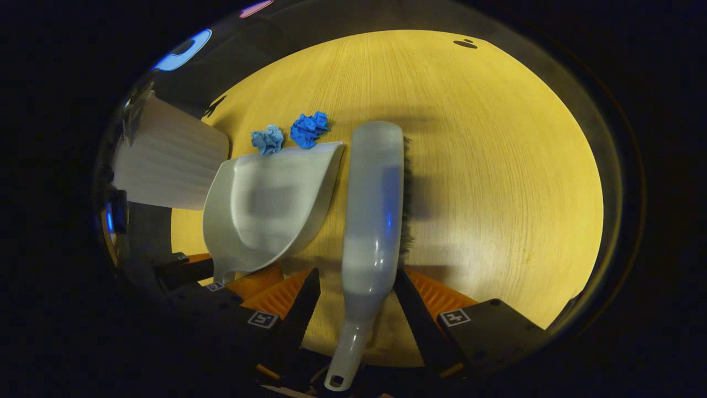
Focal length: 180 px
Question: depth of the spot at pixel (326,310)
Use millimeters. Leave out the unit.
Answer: 160

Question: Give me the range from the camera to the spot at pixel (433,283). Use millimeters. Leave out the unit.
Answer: 106

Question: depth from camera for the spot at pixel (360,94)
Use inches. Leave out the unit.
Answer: 7.1

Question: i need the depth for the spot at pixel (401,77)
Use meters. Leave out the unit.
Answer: 0.170

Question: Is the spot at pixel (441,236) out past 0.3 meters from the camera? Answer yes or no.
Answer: no

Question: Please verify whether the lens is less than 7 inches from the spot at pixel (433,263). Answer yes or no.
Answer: yes

